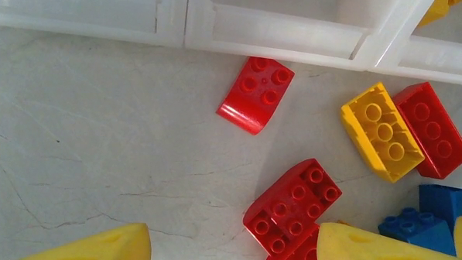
To approach the curved red brick @ 256,94 from the side facing the yellow brick @ 381,131, do I come in from the right or left, in the camera view?
right
A pointer held at the curved red brick @ 256,94 should indicate the long red brick @ 432,129. Which way in the image does it aim horizontally, right or left?
right
If the gripper moved a little to the left in this view, would it get closer to the long red brick @ 432,129?
no
